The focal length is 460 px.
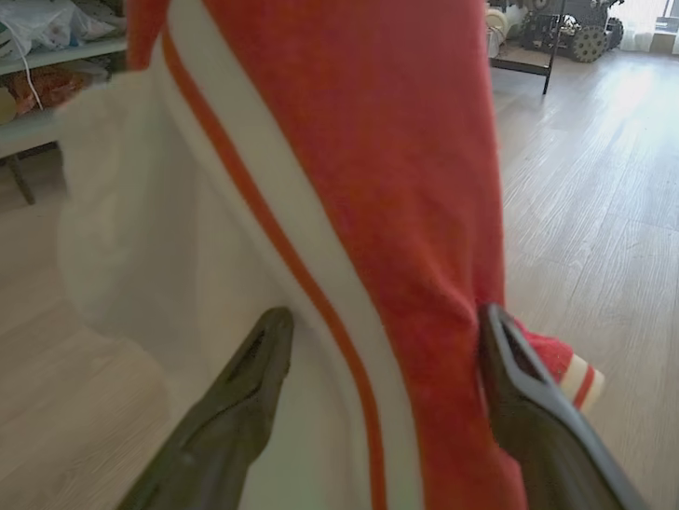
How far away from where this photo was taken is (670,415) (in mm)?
651

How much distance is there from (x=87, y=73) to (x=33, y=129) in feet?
0.911

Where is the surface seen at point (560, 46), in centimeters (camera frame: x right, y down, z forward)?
(142.7, -135.2, 285.2)

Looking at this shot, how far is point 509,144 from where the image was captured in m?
1.591

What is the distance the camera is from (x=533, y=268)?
0.972 metres

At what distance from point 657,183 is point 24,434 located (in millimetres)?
1586

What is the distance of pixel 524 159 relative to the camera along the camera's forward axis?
1.471 metres

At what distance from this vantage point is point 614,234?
1.071 metres

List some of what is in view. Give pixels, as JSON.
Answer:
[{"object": "hanging garment", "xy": [342, 190]}]

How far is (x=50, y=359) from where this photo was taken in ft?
2.692

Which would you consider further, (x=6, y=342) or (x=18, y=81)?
(x=18, y=81)

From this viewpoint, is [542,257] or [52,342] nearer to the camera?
[52,342]

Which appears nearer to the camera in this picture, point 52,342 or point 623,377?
point 623,377

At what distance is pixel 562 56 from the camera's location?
285.2 centimetres

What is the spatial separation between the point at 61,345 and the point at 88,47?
945 mm

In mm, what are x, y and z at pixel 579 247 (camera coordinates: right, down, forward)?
(555, -16, 1028)

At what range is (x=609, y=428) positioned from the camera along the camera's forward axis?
0.638 m

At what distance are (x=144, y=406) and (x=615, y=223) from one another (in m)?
1.108
